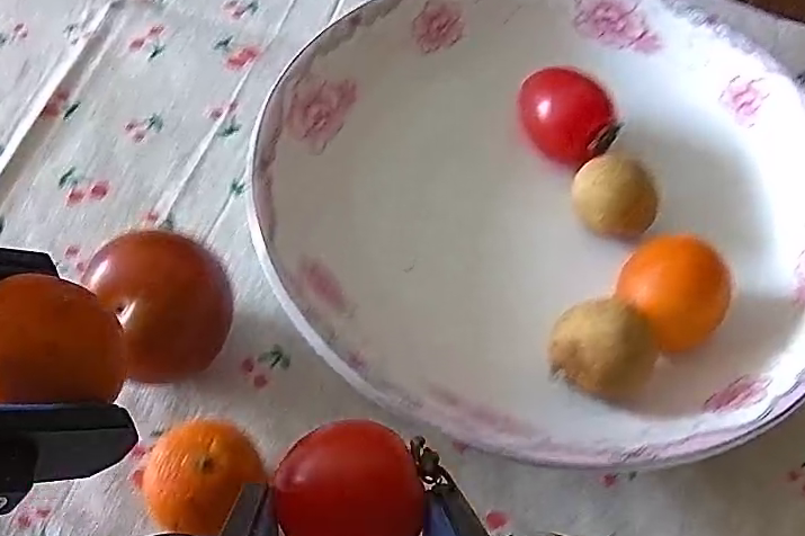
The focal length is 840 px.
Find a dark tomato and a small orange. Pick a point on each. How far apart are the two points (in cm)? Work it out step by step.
Dark tomato: at (160, 303), depth: about 20.7 cm
Small orange: at (202, 473), depth: about 19.5 cm
Difference in the image plane: about 4.2 cm
Depth difference = 20.7 - 19.5 = 1.2 cm
Total distance = sqrt(difference in the image plane^2 + depth difference^2) = sqrt(4.2^2 + 1.2^2) = 4.4 cm
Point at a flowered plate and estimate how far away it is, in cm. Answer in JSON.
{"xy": [354, 229], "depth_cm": 24.6}
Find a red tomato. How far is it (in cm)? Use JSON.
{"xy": [348, 491], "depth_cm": 13.8}
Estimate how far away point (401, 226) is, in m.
0.250
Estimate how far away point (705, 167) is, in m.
0.257
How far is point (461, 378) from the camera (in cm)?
21.9
